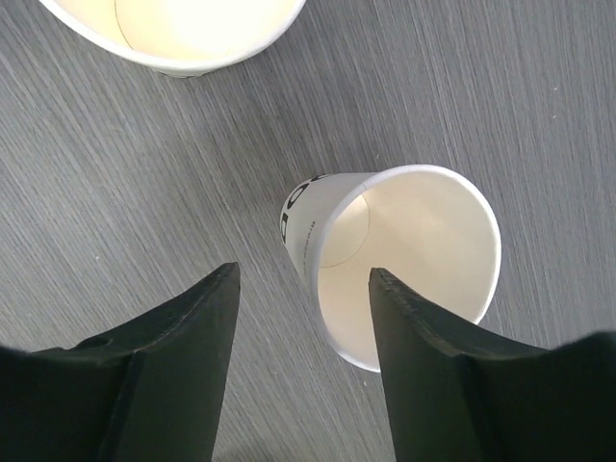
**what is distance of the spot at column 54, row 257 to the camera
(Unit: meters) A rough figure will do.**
~0.21 m

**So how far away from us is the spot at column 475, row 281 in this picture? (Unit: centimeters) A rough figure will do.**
~17 cm

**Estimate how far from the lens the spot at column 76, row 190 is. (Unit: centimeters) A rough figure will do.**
~21 cm

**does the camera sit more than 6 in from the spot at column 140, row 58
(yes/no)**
No

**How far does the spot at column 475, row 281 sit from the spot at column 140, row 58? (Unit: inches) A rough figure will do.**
~6 in

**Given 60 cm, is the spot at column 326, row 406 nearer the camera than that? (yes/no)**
Yes

